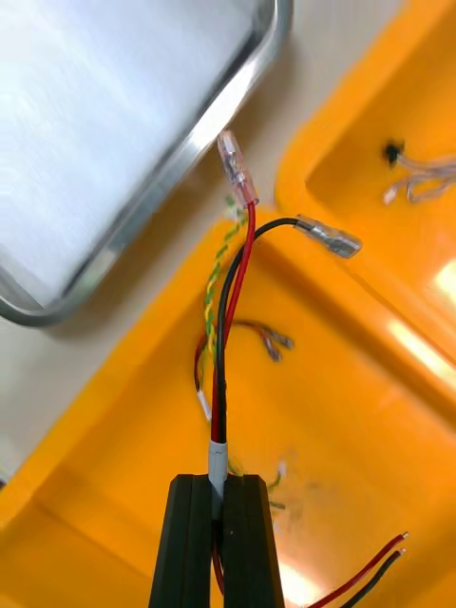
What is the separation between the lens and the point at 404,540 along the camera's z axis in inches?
11.63

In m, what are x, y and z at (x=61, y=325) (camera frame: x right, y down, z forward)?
(-0.115, 0.016, 0.270)

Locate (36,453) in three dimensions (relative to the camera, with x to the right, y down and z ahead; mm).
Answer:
(-107, 87, 216)

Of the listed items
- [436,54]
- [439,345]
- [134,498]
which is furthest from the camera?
[134,498]

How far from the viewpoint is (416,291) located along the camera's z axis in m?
0.26

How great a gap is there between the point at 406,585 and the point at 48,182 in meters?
0.41

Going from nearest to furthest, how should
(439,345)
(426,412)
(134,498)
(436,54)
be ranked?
(439,345) < (436,54) < (426,412) < (134,498)

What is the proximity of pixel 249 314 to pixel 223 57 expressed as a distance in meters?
0.16

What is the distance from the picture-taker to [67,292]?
237 millimetres

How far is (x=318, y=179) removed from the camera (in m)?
0.24

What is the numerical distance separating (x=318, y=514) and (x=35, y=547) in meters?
0.21

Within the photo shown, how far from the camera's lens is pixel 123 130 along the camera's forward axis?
9.20 inches

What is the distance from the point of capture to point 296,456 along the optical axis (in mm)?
282

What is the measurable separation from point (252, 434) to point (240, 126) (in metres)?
0.21

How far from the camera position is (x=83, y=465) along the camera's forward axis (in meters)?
0.29

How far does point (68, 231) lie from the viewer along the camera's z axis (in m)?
0.25

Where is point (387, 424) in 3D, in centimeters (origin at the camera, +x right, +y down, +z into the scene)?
(12.4, 8.9, 27.5)

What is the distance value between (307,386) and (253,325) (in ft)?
0.20

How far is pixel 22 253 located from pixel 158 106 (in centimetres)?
13.1

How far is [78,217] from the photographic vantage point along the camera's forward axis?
245mm

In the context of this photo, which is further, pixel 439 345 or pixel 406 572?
pixel 406 572

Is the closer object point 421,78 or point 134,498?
point 421,78

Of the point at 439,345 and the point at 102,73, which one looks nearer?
the point at 439,345
